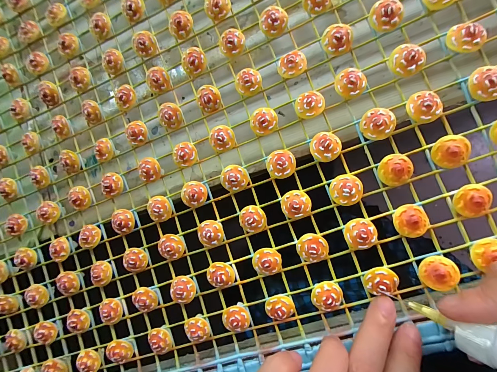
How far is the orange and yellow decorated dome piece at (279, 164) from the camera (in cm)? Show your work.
Edge pixels: (265, 164), (296, 164)
Physical span: about 2.1 cm
Span in pixels = 296 - 265 = 31 px
Focal length: about 240 px
Depth = focal length * physical span / span in pixels = 240 * 2.1 / 31 = 16.3 cm
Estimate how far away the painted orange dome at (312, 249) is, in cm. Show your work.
Edge pixels: (296, 248), (328, 248)
Physical span: about 2.2 cm
Span in pixels = 328 - 296 = 32 px
Depth = focal length * physical span / span in pixels = 240 * 2.2 / 32 = 16.5 cm
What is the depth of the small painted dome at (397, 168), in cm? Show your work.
Edge pixels: (377, 170), (413, 170)
Physical span: about 2.3 cm
Span in pixels = 413 - 377 = 36 px
Depth = focal length * physical span / span in pixels = 240 * 2.3 / 36 = 15.3 cm
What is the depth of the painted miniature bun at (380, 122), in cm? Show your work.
Edge pixels: (359, 124), (396, 124)
Physical span: about 2.4 cm
Span in pixels = 396 - 359 = 37 px
Depth = focal length * physical span / span in pixels = 240 * 2.4 / 37 = 15.6 cm
